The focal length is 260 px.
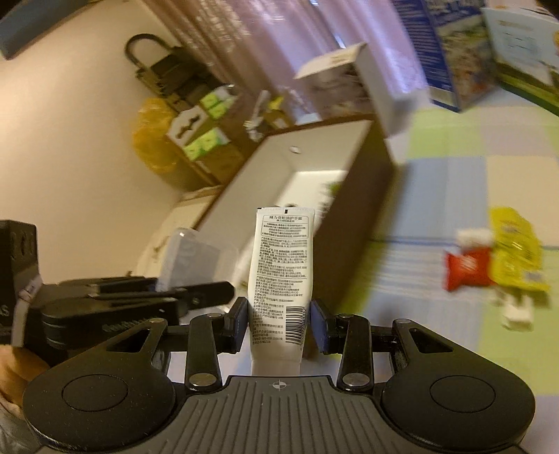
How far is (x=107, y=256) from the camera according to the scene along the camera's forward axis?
1401 millimetres

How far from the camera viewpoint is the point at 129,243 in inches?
59.04

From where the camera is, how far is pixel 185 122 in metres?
1.37

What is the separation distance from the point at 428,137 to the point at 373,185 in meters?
0.20

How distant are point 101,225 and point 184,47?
56.66 inches

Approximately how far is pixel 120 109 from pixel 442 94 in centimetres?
171.9

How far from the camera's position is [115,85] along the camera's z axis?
4.016 feet

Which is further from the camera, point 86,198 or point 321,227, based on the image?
point 86,198

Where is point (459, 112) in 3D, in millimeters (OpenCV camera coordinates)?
(365, -262, 387)

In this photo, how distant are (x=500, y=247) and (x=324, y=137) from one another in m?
0.33

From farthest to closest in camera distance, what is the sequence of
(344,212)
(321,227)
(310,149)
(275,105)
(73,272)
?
(73,272), (275,105), (310,149), (344,212), (321,227)

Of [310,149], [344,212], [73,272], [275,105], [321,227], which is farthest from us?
[73,272]

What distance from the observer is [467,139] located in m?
0.34

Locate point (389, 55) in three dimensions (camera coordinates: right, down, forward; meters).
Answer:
(0.594, -1.007, 1.042)

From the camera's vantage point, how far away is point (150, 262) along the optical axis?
1.42 m

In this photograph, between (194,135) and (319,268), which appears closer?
(319,268)

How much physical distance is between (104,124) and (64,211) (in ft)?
1.95

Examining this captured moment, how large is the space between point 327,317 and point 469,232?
0.838 ft

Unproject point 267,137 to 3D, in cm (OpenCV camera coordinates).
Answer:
(-2.5, -21.2, 49.7)

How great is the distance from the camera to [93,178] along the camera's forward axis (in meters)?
1.26

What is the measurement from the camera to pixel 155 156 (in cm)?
139.9

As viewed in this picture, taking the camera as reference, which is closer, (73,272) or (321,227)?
(321,227)

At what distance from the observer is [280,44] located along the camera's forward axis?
125.6cm
